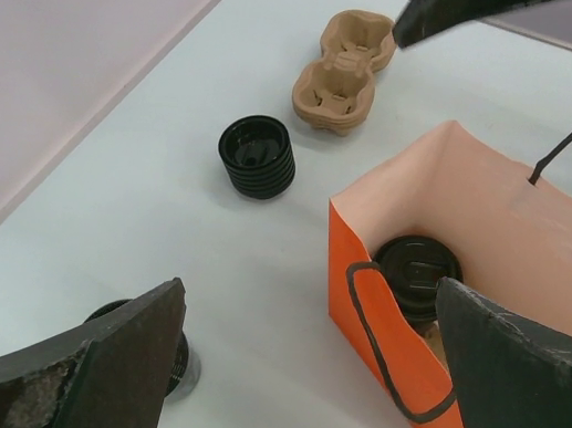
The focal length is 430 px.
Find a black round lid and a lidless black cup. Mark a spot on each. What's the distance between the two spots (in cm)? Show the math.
Black round lid: pixel (414, 261), depth ≈ 41.7 cm
Lidless black cup: pixel (255, 145), depth ≈ 55.6 cm
Gap in the image plane ≈ 22.4 cm
Depth gap = 55.6 - 41.7 = 13.9 cm
Distance = sqrt(gap in the image plane^2 + depth gap^2) = sqrt(22.4^2 + 13.9^2) = 26.4 cm
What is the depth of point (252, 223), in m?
0.574
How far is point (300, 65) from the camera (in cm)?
69.7
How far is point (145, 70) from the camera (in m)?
0.716
